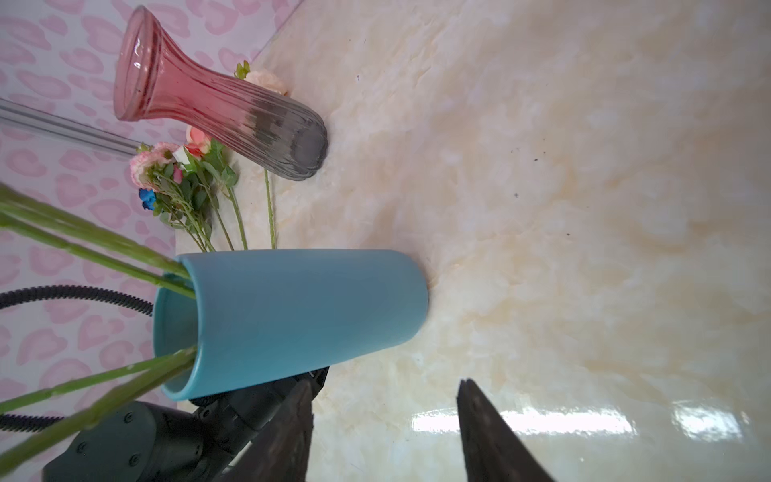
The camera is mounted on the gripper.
Depth-wise, along the approach, the tall stem seen at (x=180, y=288) lies in front of the fingers by 6 cm.
Depth-wise, along the approach, the vase seen at (x=263, y=124) lies in front of the fingers by 29 cm.
To be in line with the vase seen at (x=263, y=124), the fingertips should slide 14 cm left.
Seen from the wrist camera, the tall stem seen at (x=180, y=288) is offset from the fingertips by 11 cm left.
In the wrist camera image, pointing straight at the vase seen at (x=263, y=124) requires the gripper to move up.
